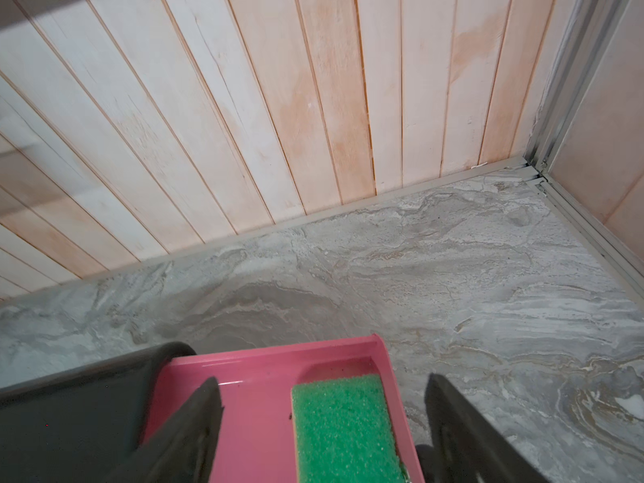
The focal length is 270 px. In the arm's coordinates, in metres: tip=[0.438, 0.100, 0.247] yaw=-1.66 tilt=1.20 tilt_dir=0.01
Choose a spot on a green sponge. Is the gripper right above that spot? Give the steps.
Green sponge: pixel (346, 446)
Going straight down, the gripper lands at: (372, 440)
Error right in the picture: about -0.017 m
Error up in the picture: about -0.003 m
Picture right, in the arm's axes = (cos(yaw), sin(yaw)) = (cos(-1.66), sin(-1.66)) = (-0.089, -0.996)
Picture up, in the arm's axes = (-sin(yaw), cos(yaw)) = (0.996, -0.089)
Move = error right * picture right + error up * picture up = -0.017 * (-0.089, -0.996) + (-0.003) * (0.996, -0.089) = (-0.001, 0.017) m
New position = tip + move = (0.438, 0.100) + (-0.001, 0.017) = (0.437, 0.117) m
Distance to move = sqrt((-0.001)^2 + 0.017^2) = 0.017 m
Lined up (within 0.02 m)? 0.017 < 0.02, so yes
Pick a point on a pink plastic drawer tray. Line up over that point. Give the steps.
Pink plastic drawer tray: pixel (258, 376)
Going straight down, the gripper lands at: (372, 440)
Error right in the picture: about -0.086 m
Error up in the picture: about 0.041 m
Picture right, in the arm's axes = (cos(yaw), sin(yaw)) = (cos(-1.66), sin(-1.66)) = (-0.089, -0.996)
Picture up, in the arm's axes = (-sin(yaw), cos(yaw)) = (0.996, -0.089)
Move = error right * picture right + error up * picture up = -0.086 * (-0.089, -0.996) + 0.041 * (0.996, -0.089) = (0.048, 0.082) m
New position = tip + move = (0.438, 0.100) + (0.048, 0.082) = (0.486, 0.182) m
Distance to move = sqrt(0.048^2 + 0.082^2) = 0.095 m
Lined up before moving (within 0.02 m)? 0.095 >= 0.02, so no
